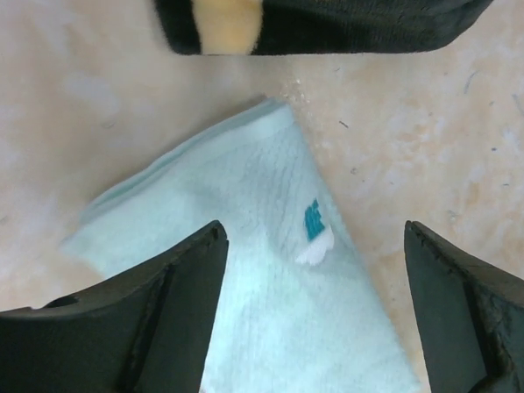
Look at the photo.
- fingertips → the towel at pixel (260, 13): 11.0 cm
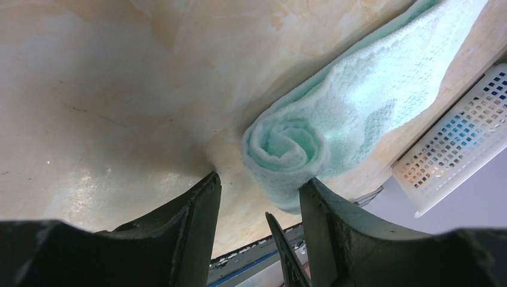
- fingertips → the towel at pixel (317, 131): 4.2 cm
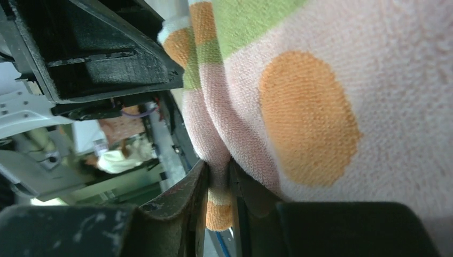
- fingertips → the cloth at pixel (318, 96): 8.9 cm
